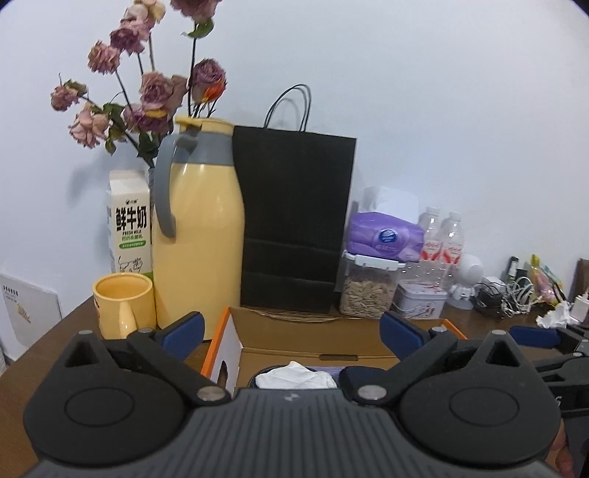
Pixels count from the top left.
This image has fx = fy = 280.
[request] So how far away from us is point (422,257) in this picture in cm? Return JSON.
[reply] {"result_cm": 56.7}
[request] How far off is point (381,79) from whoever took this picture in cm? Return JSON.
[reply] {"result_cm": 51.0}
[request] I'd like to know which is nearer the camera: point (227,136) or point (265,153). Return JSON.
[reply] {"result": "point (227,136)"}
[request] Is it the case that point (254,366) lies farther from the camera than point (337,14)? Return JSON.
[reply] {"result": false}
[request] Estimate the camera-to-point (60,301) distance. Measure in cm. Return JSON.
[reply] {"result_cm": 64.0}
